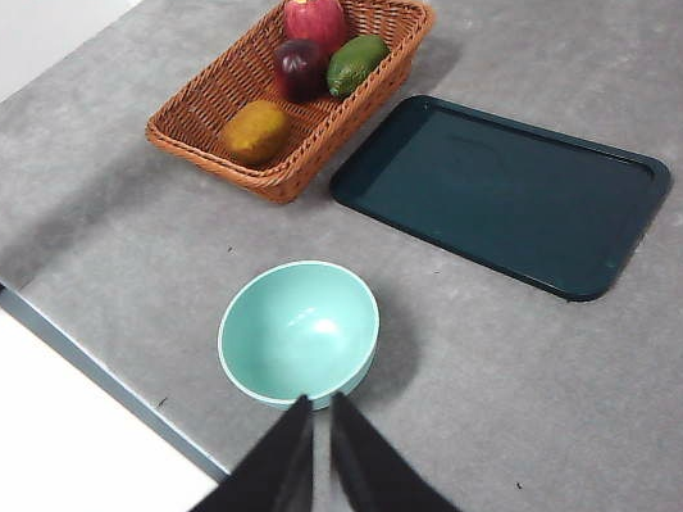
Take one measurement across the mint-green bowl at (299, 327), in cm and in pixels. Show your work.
True span ≈ 11.8 cm
Edge pixels: (219, 331), (377, 336)
Apparent span = √((377 - 219)² + (336 - 331)²) = 158 px
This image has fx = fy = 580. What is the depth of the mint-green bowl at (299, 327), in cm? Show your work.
Depth = focal length · true span / apparent span = 580 · 11.8 / 158 = 43.3 cm
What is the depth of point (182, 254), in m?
0.559
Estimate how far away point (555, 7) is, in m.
0.666
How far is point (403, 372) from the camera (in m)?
0.438
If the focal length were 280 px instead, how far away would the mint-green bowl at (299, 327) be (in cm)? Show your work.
Depth = focal length · true span / apparent span = 280 · 11.8 / 158 = 20.9 cm
